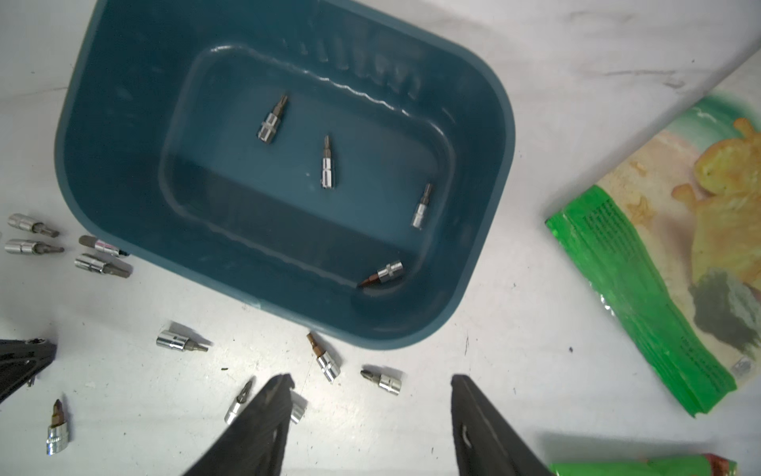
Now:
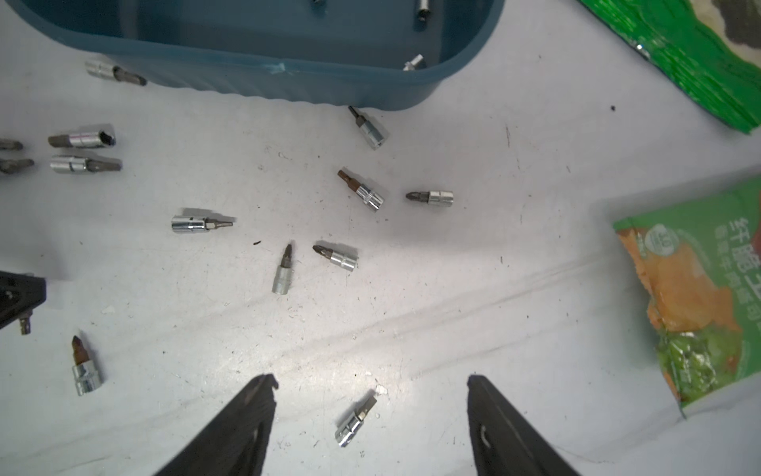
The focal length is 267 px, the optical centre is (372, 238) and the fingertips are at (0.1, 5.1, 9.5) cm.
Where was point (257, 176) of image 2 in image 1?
[239, 314]
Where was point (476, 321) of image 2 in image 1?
out of view
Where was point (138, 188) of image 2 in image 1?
[140, 293]
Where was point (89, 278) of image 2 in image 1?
[82, 353]
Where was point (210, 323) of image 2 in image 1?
[168, 422]
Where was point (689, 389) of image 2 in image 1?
out of view
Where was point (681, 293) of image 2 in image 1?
out of view
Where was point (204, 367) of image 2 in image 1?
[154, 457]
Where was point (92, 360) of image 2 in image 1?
[66, 423]
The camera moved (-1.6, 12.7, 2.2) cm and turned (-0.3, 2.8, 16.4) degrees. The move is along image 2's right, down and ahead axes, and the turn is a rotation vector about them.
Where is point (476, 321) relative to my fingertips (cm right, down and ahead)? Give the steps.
Match in image 1: out of view, so can't triangulate
Estimated depth ~ 20.2 cm
Right of the camera ~ 7.9 cm
Down from the camera ~ 5.9 cm
Offset = (right, down, depth) - fingertips = (7.9, 5.9, 20.2) - (0.1, 5.1, 9.5) = (7.8, 0.8, 10.7) cm
Between the fingers? no
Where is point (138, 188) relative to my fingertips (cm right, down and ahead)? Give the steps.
Match in image 1: (140, 293)
Lens distortion: small
With the camera's turn undone = (140, 293) rotated by (0.3, -2.8, -16.4) degrees = (143, 362)
Disparity in y = 362 - 188 = 174 px
Pixels from centre = 362 - 238 = 124 px
Depth = (focal length * move down - pixels from centre * move ahead) / disparity = (267 * 12.7 - 124 * 2.2) / 174 = (3390.9 - 272.8) / 174 = 3118.1 / 174 = 17.9 cm
Right of the camera ~ -15.8 cm
Down from the camera ~ -3.1 cm
Offset = (right, down, depth) - fingertips = (-15.8, -3.1, 17.9) - (0.1, 5.1, 9.5) = (-15.9, -8.2, 8.4) cm
Between the fingers? no
